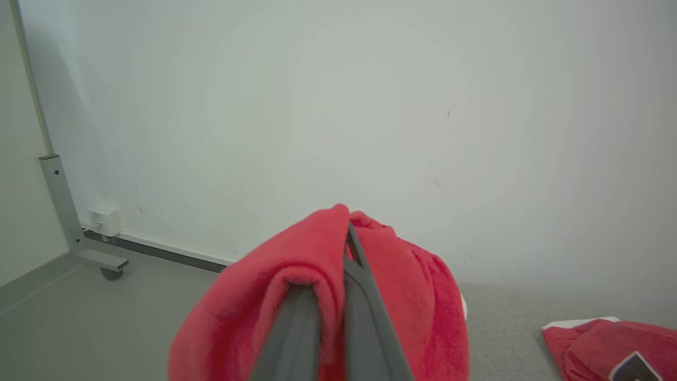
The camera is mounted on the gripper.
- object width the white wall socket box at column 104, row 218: 98 mm
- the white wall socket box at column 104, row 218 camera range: 852 mm
